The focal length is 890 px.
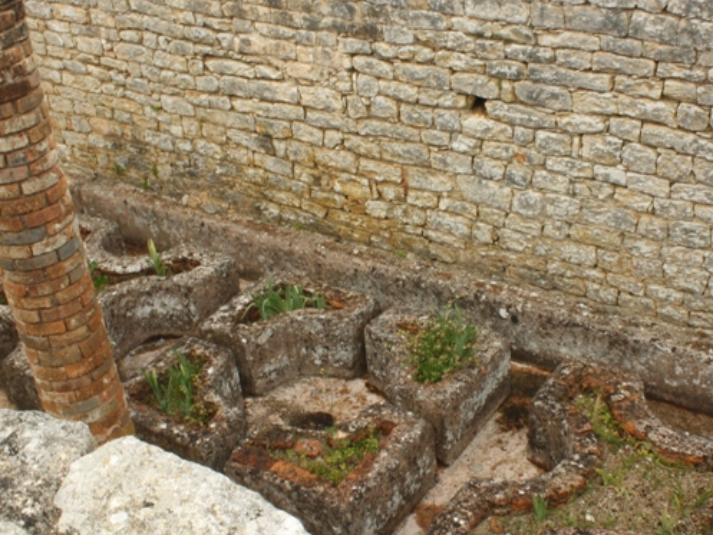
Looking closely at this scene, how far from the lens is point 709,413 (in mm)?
5244

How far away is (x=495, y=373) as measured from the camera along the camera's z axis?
17.7 feet

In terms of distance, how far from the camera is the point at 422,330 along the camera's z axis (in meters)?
5.57

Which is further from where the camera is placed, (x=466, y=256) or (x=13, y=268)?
(x=466, y=256)

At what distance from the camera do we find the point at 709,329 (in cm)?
520

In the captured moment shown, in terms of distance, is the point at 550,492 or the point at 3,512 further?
the point at 550,492

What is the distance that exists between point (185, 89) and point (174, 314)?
1.70 meters

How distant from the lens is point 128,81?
701 centimetres

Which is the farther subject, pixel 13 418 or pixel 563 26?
pixel 563 26

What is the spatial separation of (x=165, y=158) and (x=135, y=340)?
1.64 meters

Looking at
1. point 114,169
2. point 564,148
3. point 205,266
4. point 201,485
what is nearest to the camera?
point 201,485

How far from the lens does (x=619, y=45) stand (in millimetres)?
4725

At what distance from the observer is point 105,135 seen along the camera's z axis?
24.3ft

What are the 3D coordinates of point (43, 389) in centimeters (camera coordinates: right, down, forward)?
(-159, 62, 464)

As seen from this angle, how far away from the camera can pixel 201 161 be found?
695cm

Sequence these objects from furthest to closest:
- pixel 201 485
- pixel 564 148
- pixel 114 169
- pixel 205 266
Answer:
pixel 114 169, pixel 205 266, pixel 564 148, pixel 201 485

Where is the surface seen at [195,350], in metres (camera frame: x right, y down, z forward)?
(-0.99, 0.52, 5.56)

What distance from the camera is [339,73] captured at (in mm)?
5856

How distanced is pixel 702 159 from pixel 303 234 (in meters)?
2.95

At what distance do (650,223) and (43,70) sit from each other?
5048 millimetres

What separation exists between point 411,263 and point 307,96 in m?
1.33

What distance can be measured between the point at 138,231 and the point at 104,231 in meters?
0.48

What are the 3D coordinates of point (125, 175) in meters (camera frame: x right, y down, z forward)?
(-1.89, -0.75, 7.49)
